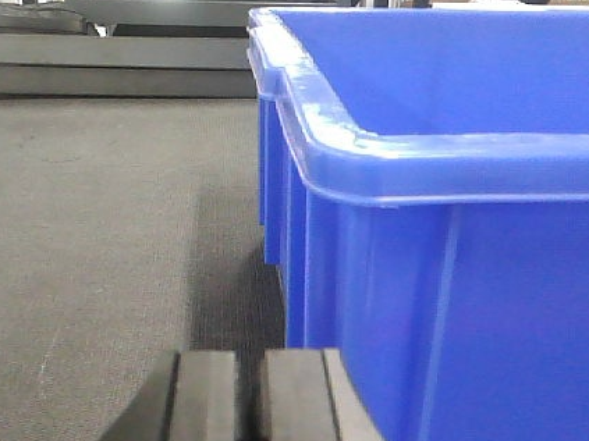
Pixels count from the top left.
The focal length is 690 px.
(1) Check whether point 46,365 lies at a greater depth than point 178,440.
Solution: Yes.
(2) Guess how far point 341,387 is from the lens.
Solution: 9.5 centimeters.
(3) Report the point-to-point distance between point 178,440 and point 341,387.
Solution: 2.4 centimeters.
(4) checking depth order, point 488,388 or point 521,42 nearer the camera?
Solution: Point 488,388.
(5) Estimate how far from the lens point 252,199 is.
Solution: 61.8 centimeters.
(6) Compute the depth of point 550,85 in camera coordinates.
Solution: 52.1 centimeters.
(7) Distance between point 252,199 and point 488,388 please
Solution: 40.2 centimeters.
